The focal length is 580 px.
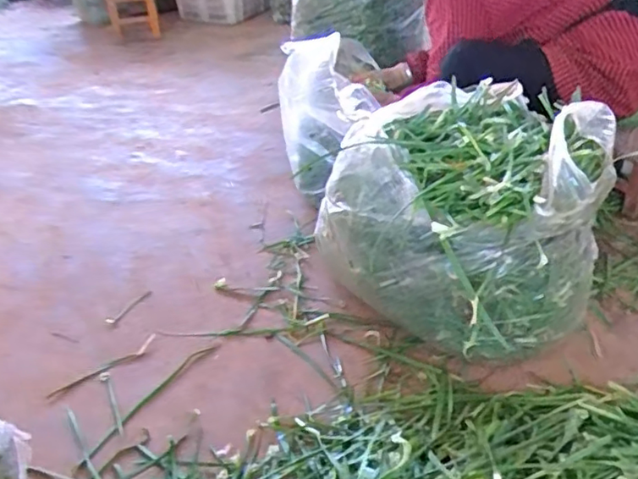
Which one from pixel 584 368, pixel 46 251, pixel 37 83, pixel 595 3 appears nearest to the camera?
pixel 584 368

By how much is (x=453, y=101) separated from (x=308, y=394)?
58.9cm

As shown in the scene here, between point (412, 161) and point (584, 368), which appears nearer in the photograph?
point (412, 161)

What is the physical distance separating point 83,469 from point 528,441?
69.7 centimetres

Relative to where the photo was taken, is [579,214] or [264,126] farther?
[264,126]

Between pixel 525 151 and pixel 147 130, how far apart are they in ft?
4.71

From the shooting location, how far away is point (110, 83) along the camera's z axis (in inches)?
91.20

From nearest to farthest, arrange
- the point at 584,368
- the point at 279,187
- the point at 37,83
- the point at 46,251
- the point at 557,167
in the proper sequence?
the point at 557,167, the point at 584,368, the point at 46,251, the point at 279,187, the point at 37,83

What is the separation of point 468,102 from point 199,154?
1.03 m

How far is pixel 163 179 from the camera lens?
170.3cm

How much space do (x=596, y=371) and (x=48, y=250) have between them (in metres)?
1.25

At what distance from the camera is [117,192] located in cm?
167.3

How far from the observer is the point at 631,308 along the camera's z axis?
1.19 meters

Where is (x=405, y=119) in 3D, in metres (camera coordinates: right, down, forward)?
(0.161, -0.222, 1.078)

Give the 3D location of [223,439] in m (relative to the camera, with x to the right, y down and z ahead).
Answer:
(-0.159, 0.334, 0.969)

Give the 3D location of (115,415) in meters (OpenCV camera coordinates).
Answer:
(-0.364, 0.316, 1.040)

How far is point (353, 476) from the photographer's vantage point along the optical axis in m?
0.84

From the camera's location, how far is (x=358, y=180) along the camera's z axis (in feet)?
3.34

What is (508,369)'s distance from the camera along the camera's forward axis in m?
1.06

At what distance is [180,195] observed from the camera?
64.78 inches

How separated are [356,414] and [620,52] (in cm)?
91.7

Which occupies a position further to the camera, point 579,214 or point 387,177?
point 387,177

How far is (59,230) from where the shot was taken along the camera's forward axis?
1.50 m
